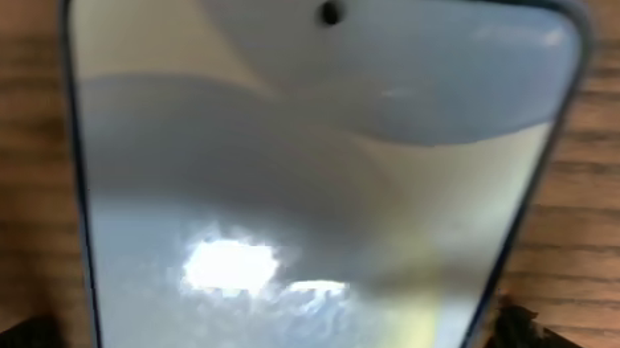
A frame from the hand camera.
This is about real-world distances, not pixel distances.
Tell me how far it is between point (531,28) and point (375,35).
Going straight from point (531,28) to point (375,35) covers 0.024 meters.
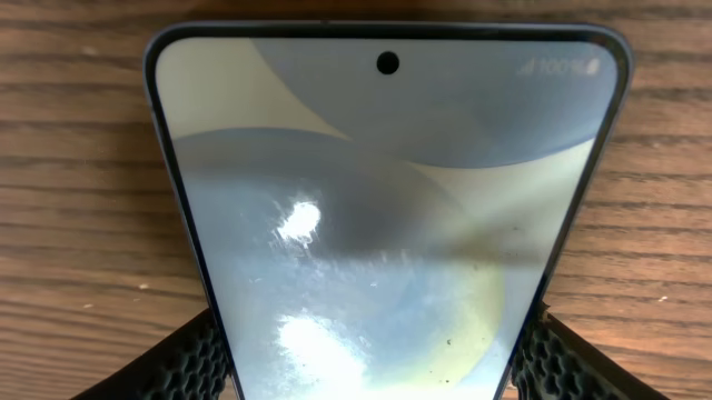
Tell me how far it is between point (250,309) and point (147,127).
Going straight from point (250,309) to point (147,127) covers 0.046 meters.
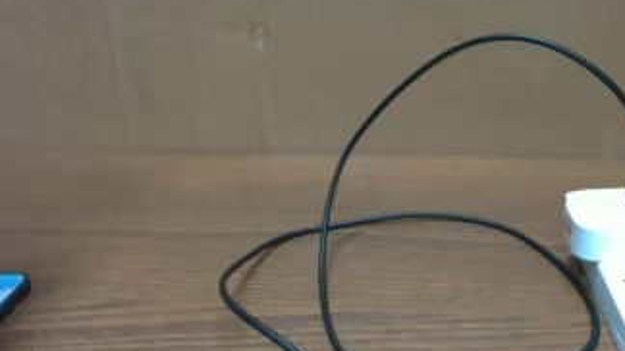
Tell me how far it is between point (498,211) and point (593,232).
Going straight from point (498,211) to point (593,232) covers 0.126 meters.
